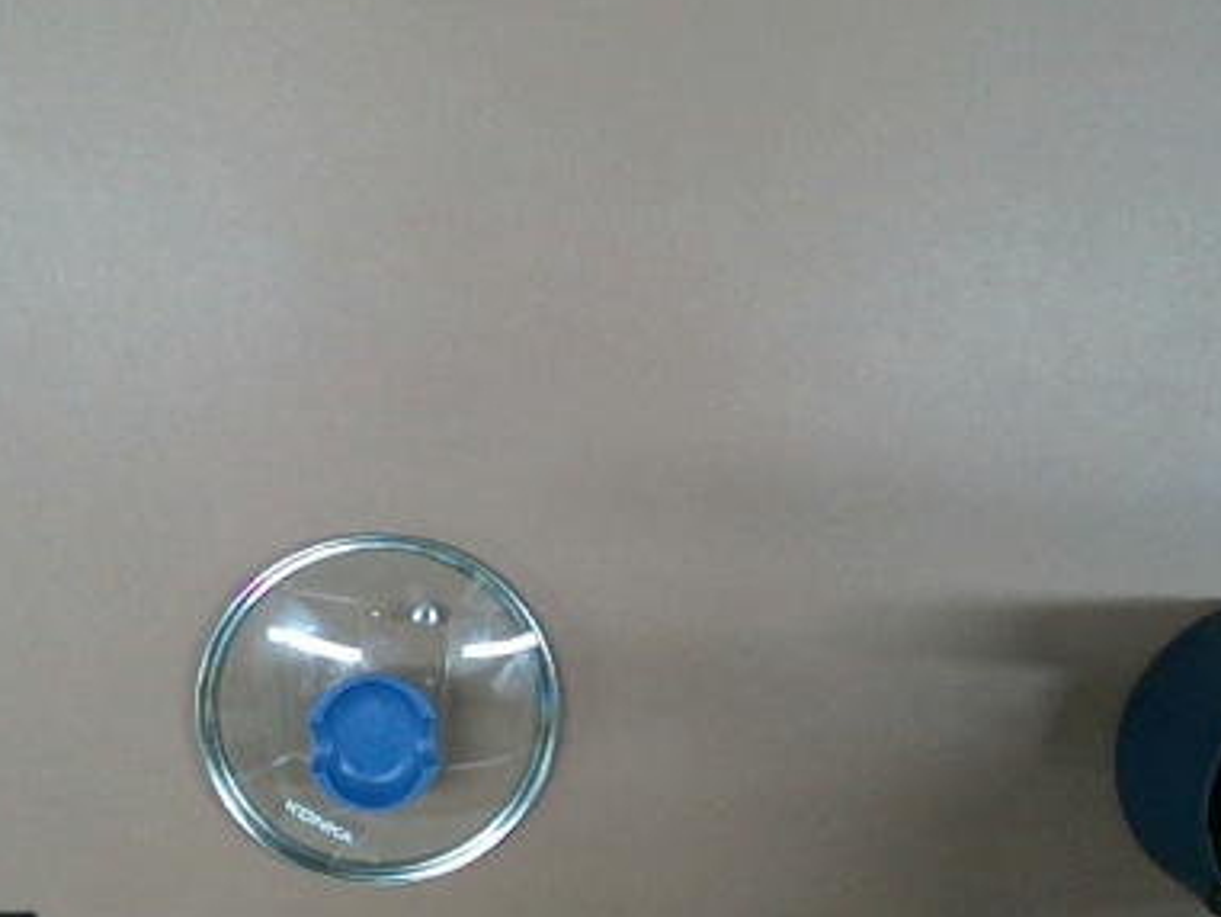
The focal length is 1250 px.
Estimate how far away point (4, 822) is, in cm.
59.4
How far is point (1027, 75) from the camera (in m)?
0.574
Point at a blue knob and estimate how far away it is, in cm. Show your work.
Position in the image: (373, 723)
Endpoints: (374, 674), (374, 809)
Size in pixels = 809 − 674 = 135 px
Physical size ≈ 6.0 cm
Depth = focal length × physical size / size in pixels = 1250 × 6.0 / 135 = 55.6 cm
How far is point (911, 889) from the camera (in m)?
0.623
